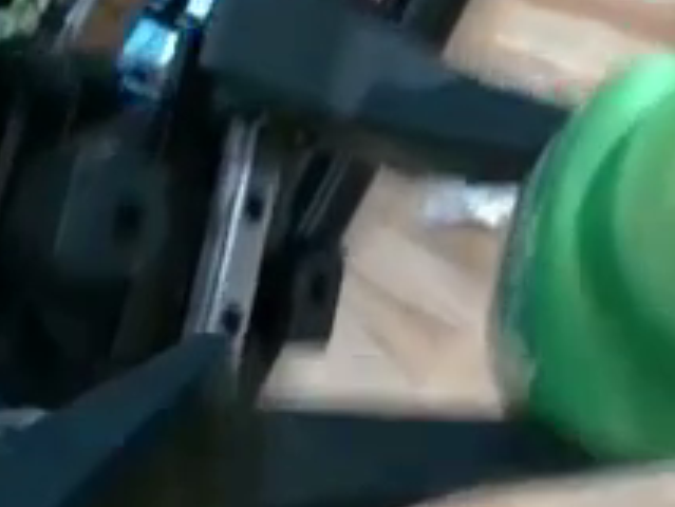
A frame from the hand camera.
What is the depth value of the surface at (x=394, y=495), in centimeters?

14.6 cm

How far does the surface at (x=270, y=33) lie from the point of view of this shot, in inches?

6.3 in

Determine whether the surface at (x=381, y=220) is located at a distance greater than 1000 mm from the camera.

no

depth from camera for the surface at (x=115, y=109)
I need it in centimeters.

17.7 cm

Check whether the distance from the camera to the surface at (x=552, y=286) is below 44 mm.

no

